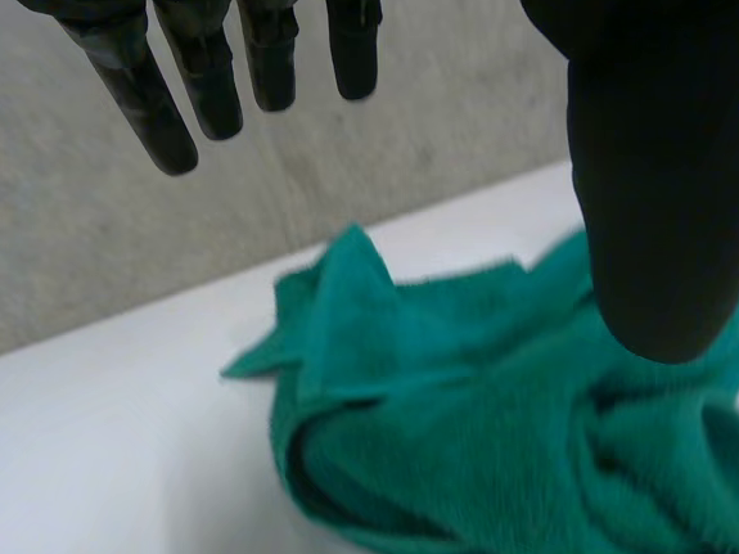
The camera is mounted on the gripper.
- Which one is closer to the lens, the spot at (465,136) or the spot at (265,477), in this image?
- the spot at (265,477)
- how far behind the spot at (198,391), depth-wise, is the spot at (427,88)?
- 273 millimeters
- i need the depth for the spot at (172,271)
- 611 millimeters
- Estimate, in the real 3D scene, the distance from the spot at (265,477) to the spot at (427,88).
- 548 millimeters
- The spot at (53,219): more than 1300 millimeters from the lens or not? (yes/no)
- no
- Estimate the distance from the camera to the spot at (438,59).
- 682 millimeters
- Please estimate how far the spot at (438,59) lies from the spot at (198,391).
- 528 millimeters
